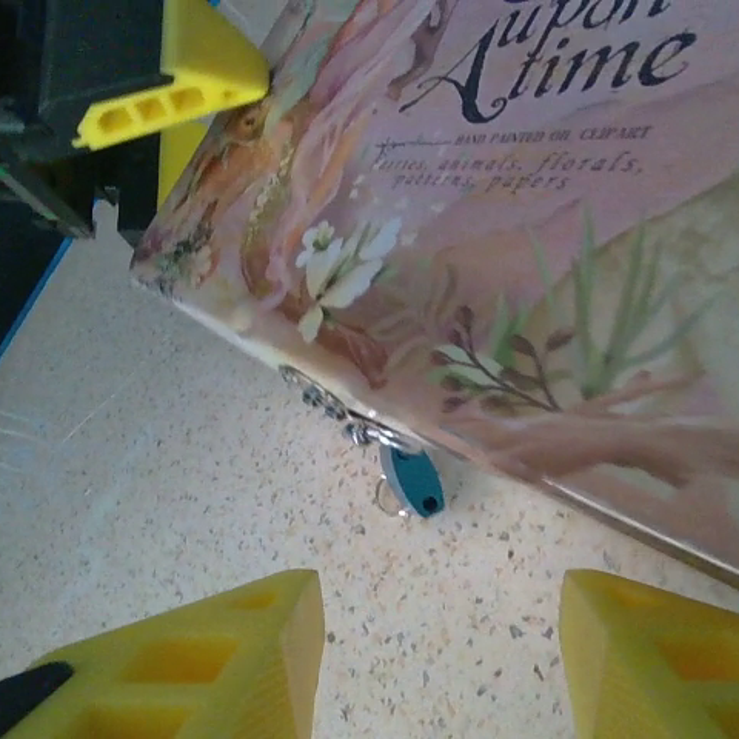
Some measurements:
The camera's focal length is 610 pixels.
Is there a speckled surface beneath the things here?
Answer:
yes, there is
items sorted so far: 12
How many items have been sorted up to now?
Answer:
So far, 12 items have been sorted.
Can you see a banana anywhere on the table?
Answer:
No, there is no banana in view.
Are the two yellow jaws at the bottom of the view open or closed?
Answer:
open
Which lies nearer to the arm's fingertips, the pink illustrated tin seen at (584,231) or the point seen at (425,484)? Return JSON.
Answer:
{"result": "pink illustrated tin"}
